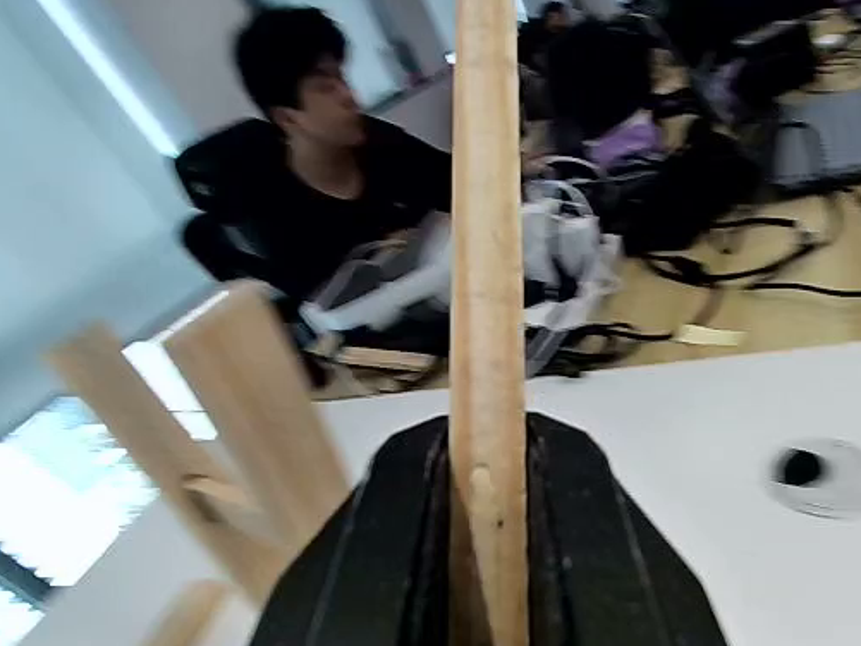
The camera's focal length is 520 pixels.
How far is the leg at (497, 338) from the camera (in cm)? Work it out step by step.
Real size ≈ 1.3 cm
Edges: (451, 338), (523, 338)
Size in the image = 523 - 451 = 72 px
Distance = focal length × real size / size in the image = 520 × 1.3 / 72 = 9.4 cm
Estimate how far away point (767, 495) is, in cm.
28.2
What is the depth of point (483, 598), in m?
0.074
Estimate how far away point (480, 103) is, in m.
0.105
